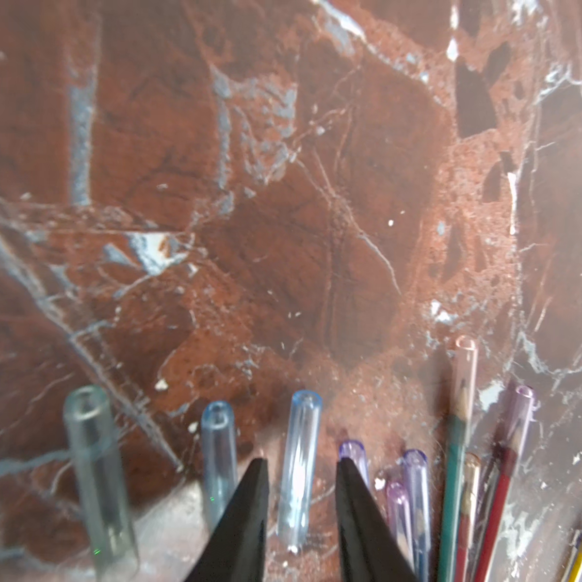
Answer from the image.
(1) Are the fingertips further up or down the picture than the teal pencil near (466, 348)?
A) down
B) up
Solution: A) down
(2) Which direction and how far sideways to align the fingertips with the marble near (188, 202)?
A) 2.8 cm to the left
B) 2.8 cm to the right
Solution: A) 2.8 cm to the left
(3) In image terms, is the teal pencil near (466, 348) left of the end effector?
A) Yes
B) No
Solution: B) No
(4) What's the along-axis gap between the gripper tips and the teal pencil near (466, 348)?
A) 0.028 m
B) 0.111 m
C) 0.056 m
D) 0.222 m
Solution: C) 0.056 m
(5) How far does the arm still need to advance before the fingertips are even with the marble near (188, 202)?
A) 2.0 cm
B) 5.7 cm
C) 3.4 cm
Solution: A) 2.0 cm
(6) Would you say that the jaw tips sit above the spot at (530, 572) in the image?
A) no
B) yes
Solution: B) yes
